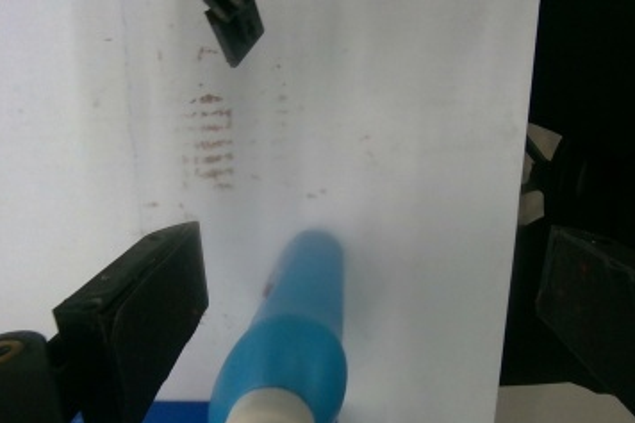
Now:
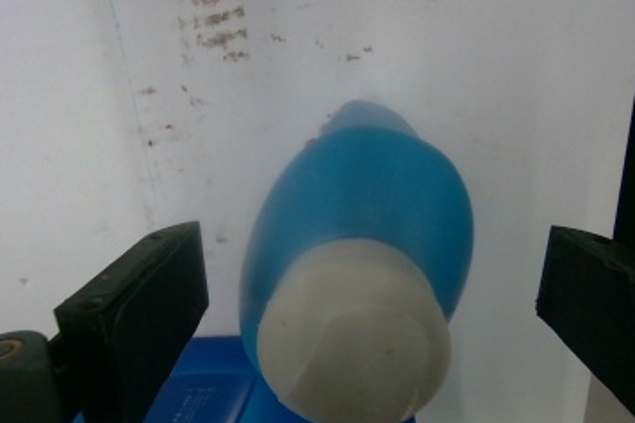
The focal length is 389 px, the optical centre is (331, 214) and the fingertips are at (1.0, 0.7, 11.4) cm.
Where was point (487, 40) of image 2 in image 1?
[413, 189]
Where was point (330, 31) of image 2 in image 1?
[296, 175]
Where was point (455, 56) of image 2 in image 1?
[388, 200]
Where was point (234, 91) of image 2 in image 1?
[219, 212]
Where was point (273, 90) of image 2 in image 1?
[249, 213]
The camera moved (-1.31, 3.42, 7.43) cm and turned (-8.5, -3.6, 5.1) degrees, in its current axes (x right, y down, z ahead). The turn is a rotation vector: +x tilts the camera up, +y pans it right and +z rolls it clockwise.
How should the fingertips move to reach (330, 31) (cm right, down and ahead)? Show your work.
In image 1: (296, 175)
Lens distortion: small
Without the rotation = (296, 175) rotated by (8.5, 3.6, -5.1) degrees = (314, 118)
Parallax in y = 118 − 31 = 87 px
Pixels from centre = 118 − 214 = -96 px
Depth = (focal length × move down − pixels from centre × move ahead) ÷ parallax = (389 × 3.42 − (-96) × 7.43) ÷ 87 = (1330.38 − (-713.28)) ÷ 87 = 2043.66 ÷ 87 = 23.5 cm
Right of the camera = (x − centre x) × depth ÷ focal length = (330 − 331) × 23.5 ÷ 389 = -0.1 cm
Down from the camera = (y − centre y) × depth ÷ focal length = (31 − 214) × 23.5 ÷ 389 = -11.1 cm
Offset = (right, down, depth) − fingertips = (-0.1, -11.1, 23.5) − (1.0, 0.7, 11.4) = (-1.1, -11.8, 12.1) cm
Between the fingers? no
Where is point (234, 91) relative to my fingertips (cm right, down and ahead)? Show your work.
In image 1: (219, 212)
Lens distortion: small
Without the rotation = (219, 212) rotated by (8.5, 3.6, -5.1) degrees = (242, 163)
Parallax in y = 163 − 91 = 72 px
Pixels from centre = 163 − 214 = -51 px
Depth = (focal length × move down − pixels from centre × move ahead) ÷ parallax = (389 × 3.42 − (-51) × 7.43) ÷ 72 = (1330.38 − (-378.93)) ÷ 72 = 1709.31 ÷ 72 = 23.7 cm
Right of the camera = (x − centre x) × depth ÷ focal length = (234 − 331) × 23.7 ÷ 389 = -5.9 cm
Down from the camera = (y − centre y) × depth ÷ focal length = (91 − 214) × 23.7 ÷ 389 = -7.5 cm
Offset = (right, down, depth) − fingertips = (-5.9, -7.5, 23.7) − (1.0, 0.7, 11.4) = (-6.9, -8.2, 12.3) cm
Between the fingers? no
